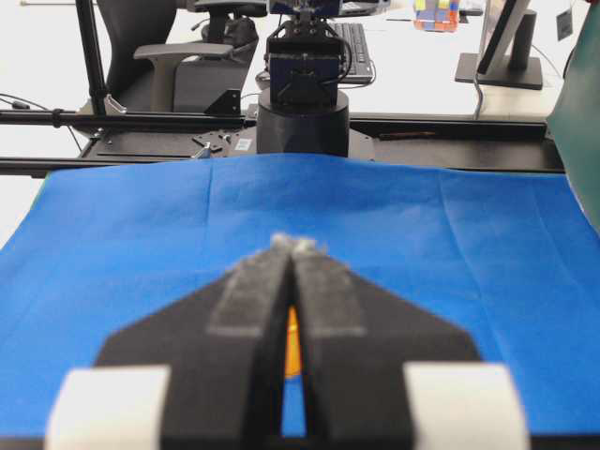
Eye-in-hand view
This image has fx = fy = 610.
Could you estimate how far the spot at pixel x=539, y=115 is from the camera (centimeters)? 109.4
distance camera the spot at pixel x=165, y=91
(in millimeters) 1511
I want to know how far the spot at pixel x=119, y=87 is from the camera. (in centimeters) 162.2
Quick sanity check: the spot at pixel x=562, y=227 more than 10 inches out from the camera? yes
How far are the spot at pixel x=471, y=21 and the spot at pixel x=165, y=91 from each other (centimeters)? 88.9
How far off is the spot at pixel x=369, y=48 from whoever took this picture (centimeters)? 147.2
